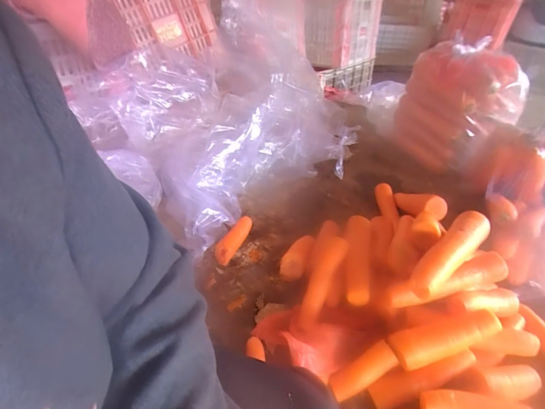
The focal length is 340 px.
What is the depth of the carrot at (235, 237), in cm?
66.2
